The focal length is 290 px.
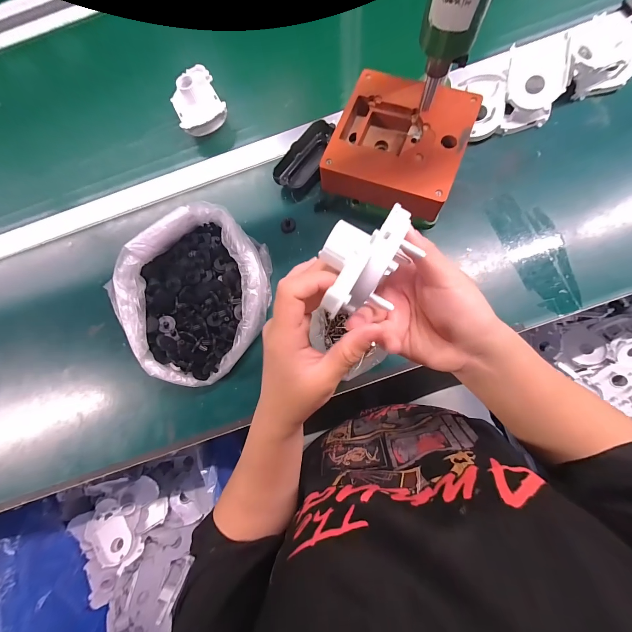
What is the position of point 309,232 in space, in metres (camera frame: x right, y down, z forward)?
(-0.008, -0.113, 0.396)

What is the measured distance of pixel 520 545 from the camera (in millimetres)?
162

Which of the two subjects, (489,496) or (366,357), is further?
(366,357)

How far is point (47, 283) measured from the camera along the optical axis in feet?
1.308

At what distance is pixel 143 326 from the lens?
0.325m

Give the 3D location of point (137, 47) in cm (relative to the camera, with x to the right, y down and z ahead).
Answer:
(-80.6, -121.6, 131.2)

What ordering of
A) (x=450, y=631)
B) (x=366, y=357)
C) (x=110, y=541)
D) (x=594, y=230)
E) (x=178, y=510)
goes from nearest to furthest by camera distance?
(x=450, y=631) → (x=366, y=357) → (x=594, y=230) → (x=110, y=541) → (x=178, y=510)

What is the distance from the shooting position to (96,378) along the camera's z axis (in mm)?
391

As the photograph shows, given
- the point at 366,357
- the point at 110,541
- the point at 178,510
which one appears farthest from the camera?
the point at 178,510

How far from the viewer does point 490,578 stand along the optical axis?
155mm

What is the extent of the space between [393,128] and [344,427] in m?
0.393

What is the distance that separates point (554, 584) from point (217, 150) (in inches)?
23.28

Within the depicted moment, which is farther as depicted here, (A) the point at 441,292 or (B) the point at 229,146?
(B) the point at 229,146

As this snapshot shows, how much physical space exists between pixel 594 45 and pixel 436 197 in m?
0.323

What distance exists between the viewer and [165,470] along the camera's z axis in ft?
2.209

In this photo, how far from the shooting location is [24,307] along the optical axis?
394mm

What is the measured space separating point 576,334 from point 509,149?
1.438ft

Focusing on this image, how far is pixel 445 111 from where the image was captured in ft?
1.096

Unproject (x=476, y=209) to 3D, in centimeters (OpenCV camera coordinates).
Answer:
(21.2, -14.1, 38.3)

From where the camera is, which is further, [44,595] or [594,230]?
[44,595]

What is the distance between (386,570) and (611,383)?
2.214ft

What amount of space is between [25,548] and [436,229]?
868mm

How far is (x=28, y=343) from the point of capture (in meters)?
0.391
